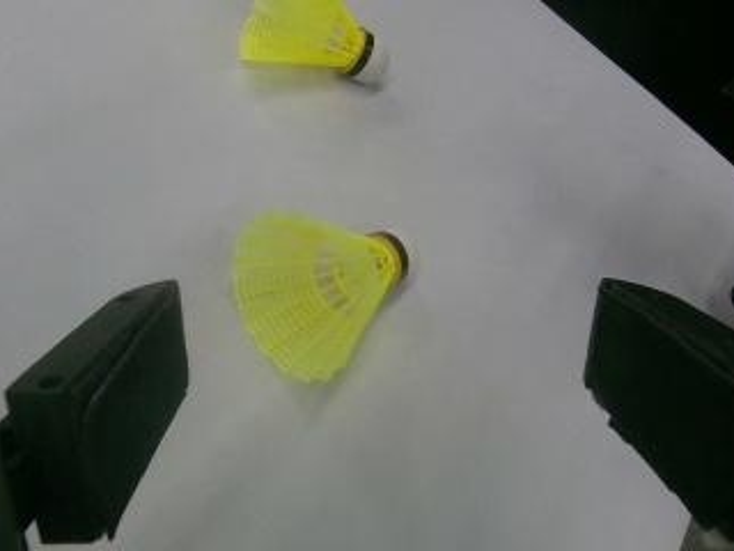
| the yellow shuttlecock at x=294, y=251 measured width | 0.060 m |
